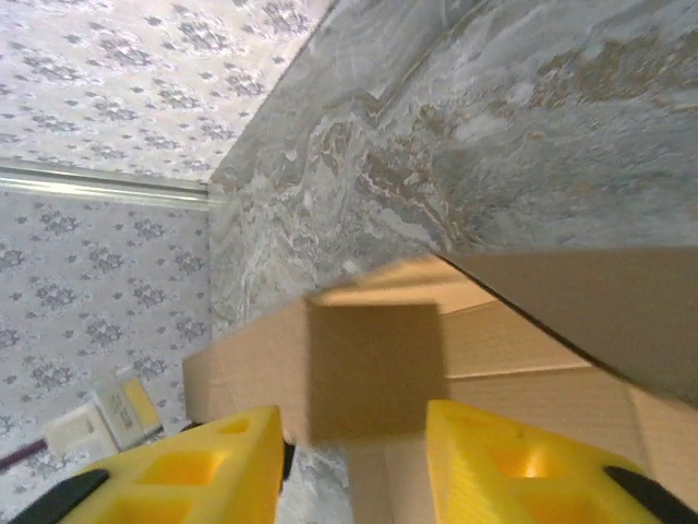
depth order pixel (645, 59) vs the box at (371, 372) - farther ... Pixel (645, 59).
pixel (604, 197) camera range ... 19.3 cm.
estimated depth of pixel (228, 179) ... 66.1 cm.
distant one of pixel (212, 213), pixel (331, 412) ... Pixel (212, 213).
depth to pixel (346, 495) ... 36.4 cm.
distance from camera to pixel (172, 358) ... 70.1 cm.
Distance (pixel (346, 495), the box at (371, 372)) ... 30.7 cm.
